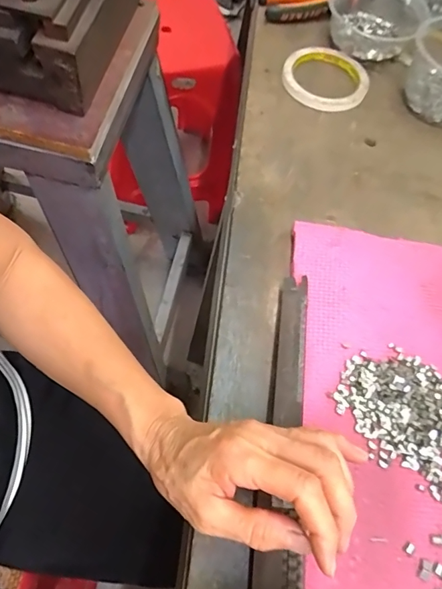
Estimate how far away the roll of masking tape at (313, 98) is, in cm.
49.9
